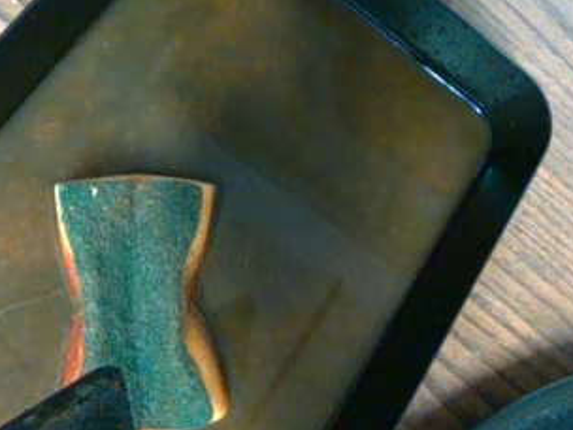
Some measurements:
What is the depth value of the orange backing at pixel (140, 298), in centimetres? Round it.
~21 centimetres
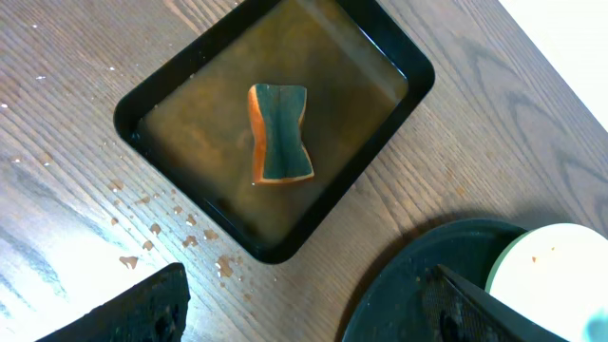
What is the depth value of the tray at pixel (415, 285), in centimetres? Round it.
~34 centimetres
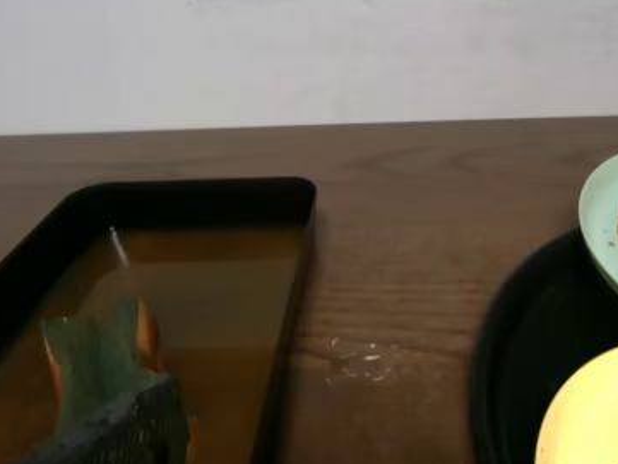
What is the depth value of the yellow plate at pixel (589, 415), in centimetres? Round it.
~25 centimetres
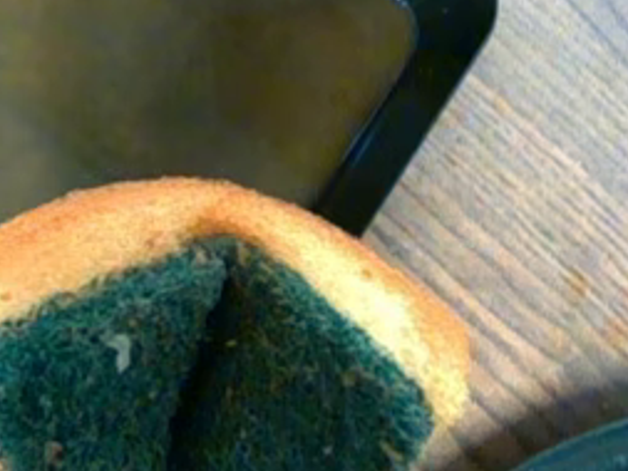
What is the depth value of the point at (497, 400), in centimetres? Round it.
~31 centimetres
